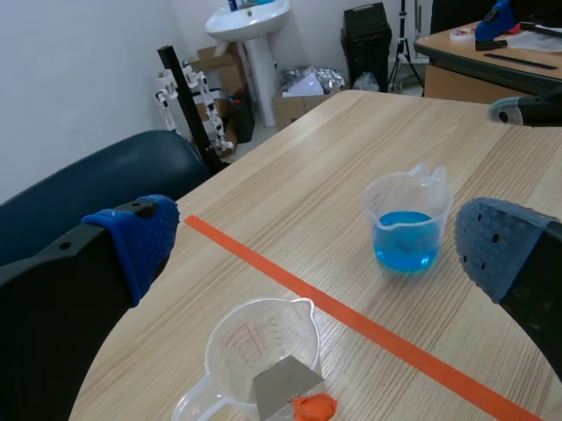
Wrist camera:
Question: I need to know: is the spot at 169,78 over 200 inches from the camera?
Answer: no

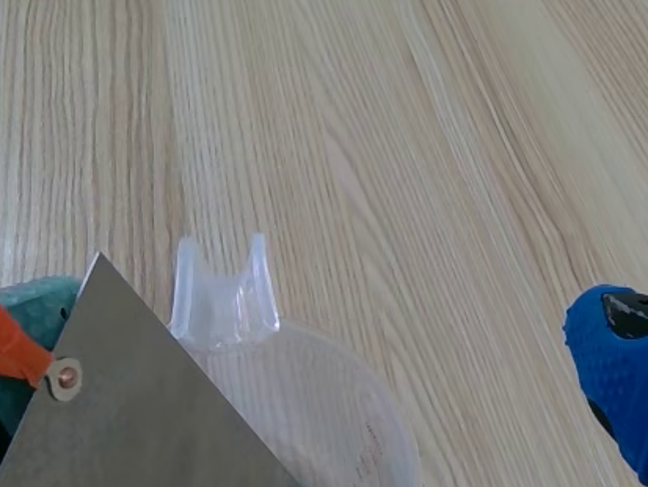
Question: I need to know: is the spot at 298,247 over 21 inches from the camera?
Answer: no

